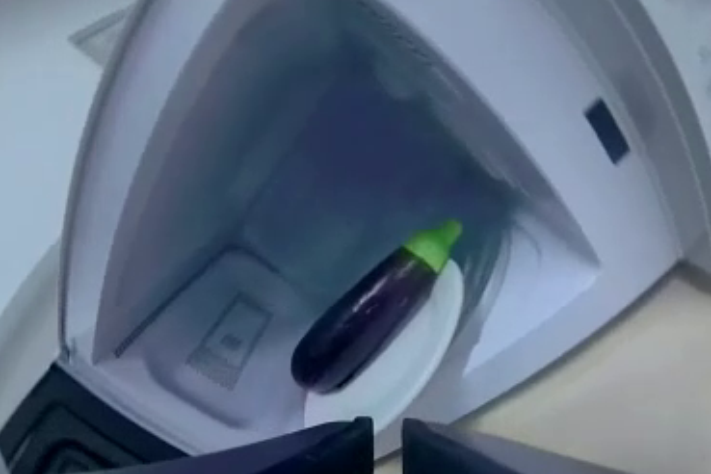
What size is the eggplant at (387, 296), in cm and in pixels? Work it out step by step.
Physical size ≈ 16.0 cm
Endpoints: (300, 384), (459, 225)
Size in pixels = sqrt((459 - 300)^2 + (384 - 225)^2) = 225 px
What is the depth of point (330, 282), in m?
0.41
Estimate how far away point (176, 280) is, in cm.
25.9
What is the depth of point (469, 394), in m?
0.16
